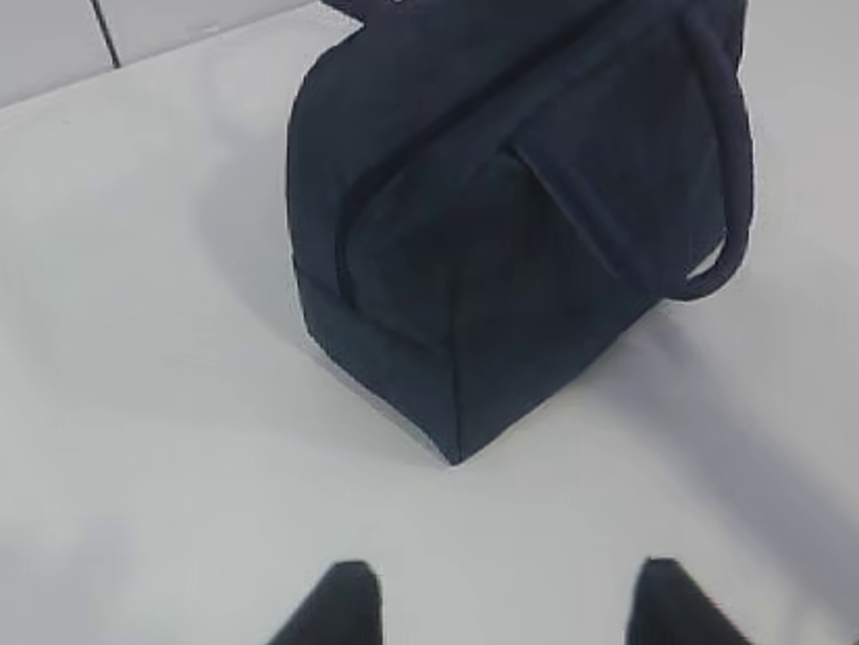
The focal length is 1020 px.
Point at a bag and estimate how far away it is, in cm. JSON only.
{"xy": [516, 171], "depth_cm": 38.9}
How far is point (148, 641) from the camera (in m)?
0.454
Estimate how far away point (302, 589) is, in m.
0.470
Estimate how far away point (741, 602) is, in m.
0.471
